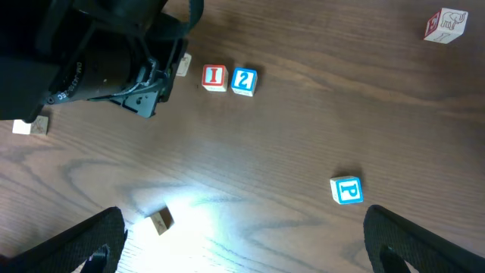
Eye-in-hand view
Looking at the picture, what's the actual width of the red-and-white block at (214, 74)?
(A) 1.4 in (B) 2.2 in
(A)
the depth at the red-and-white block at (214, 74)?
(A) 26.5 in (B) 6.7 in (C) 13.3 in (D) 3.4 in
(C)
